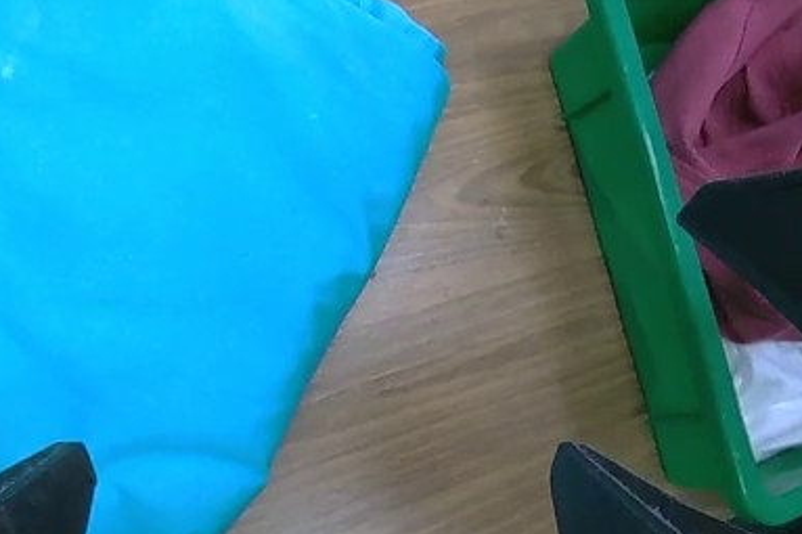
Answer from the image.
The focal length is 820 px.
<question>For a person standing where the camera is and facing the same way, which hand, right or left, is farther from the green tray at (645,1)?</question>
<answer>left</answer>
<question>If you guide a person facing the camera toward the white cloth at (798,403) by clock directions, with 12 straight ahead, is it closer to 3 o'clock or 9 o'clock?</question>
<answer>9 o'clock</answer>
